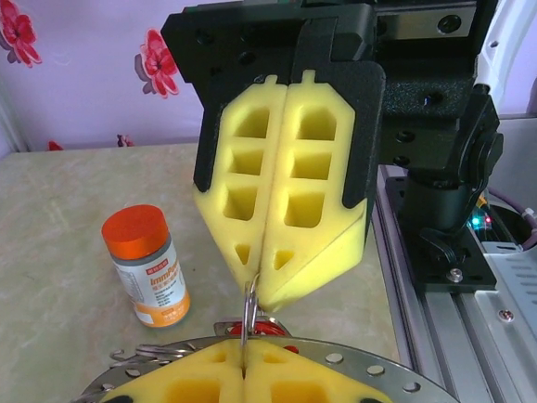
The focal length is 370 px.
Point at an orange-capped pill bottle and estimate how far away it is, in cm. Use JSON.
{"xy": [135, 234], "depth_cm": 28.4}
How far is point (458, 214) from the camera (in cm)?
35.7
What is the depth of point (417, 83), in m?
0.121
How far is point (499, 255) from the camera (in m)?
0.362
